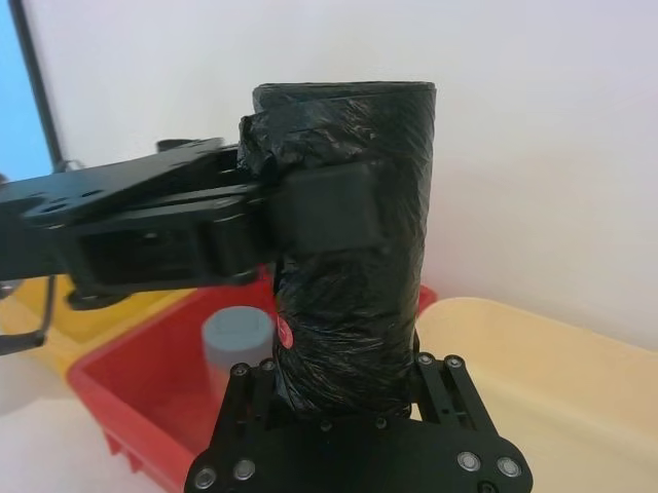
the surface at <461, 98> distance from lens - 34.2 centimeters
the surface at <202, 268> → the surface at <337, 178> length - 3.5 centimeters
measured distance the surface at <461, 98> to the surface at <572, 331> - 20.9 centimeters
the surface at <337, 178> depth (from camera) - 8.8 centimeters
the surface at <572, 331> camera depth - 30.9 centimeters
